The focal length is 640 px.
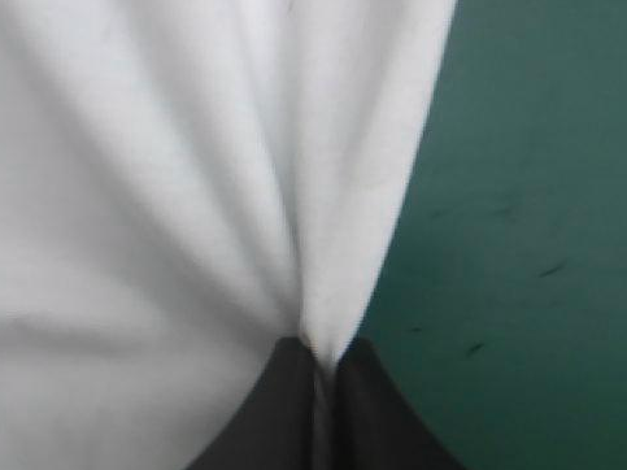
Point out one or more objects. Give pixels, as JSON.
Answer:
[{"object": "fabric", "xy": [162, 195]}]

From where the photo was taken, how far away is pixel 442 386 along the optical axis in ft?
0.67

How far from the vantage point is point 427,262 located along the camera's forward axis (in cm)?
19.6

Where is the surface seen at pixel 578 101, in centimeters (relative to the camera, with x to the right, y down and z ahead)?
(7.6, -3.8, 18.5)

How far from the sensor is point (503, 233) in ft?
0.64

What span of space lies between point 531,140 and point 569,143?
11 millimetres

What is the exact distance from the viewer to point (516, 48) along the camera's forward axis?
180mm

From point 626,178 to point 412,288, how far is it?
0.234ft

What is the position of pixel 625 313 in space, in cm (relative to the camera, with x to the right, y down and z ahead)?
(9.6, 2.4, 20.0)

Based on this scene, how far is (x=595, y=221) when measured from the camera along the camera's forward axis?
7.64 inches

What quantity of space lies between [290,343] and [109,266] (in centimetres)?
8.7

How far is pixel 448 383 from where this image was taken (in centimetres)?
20.3

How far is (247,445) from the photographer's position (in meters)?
0.08

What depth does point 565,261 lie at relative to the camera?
19.7 centimetres

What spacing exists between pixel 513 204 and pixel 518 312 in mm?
34
